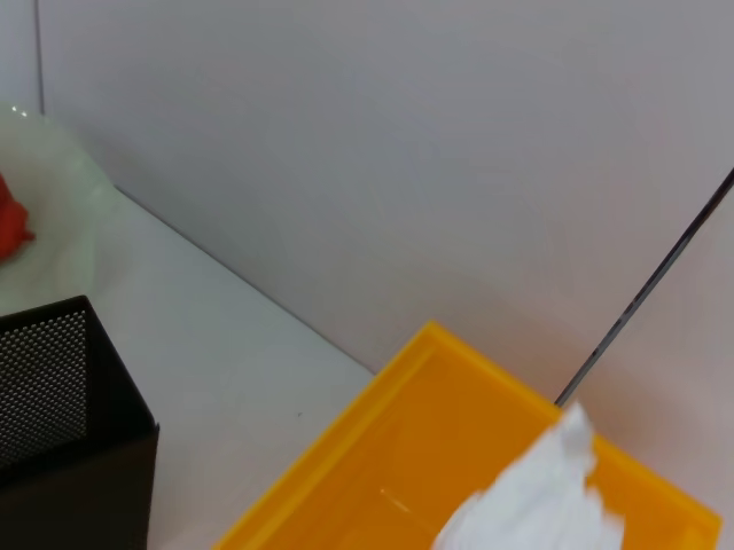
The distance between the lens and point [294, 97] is 35.0 cm.
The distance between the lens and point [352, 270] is 39.4 cm.
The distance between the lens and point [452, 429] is 33.5 cm.
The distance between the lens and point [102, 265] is 43.7 cm.
